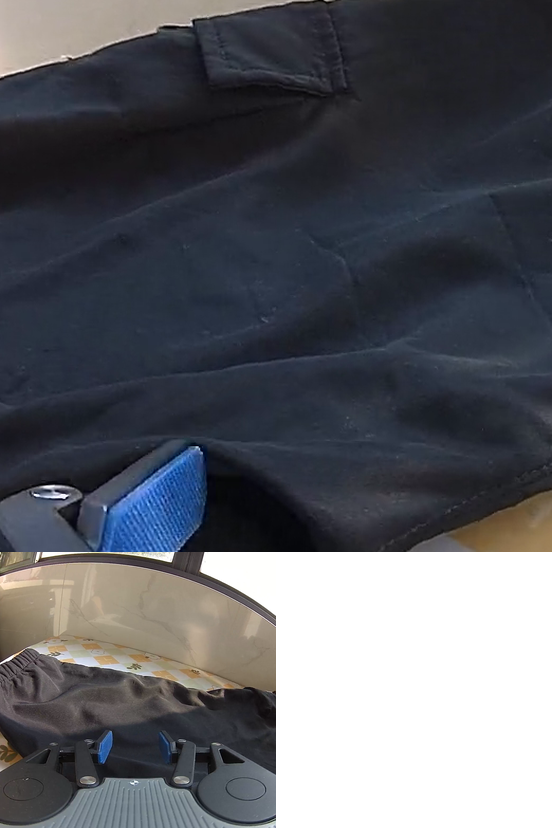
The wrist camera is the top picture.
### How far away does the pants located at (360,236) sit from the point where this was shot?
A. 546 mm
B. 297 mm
B

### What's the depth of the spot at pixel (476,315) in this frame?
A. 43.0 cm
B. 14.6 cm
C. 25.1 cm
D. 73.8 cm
C

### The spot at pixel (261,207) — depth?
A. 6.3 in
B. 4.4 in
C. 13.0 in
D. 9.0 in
C

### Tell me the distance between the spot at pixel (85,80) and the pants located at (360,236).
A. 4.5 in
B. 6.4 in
B

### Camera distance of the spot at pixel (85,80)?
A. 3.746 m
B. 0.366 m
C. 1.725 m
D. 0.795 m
B

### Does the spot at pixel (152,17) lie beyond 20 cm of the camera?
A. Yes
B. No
A

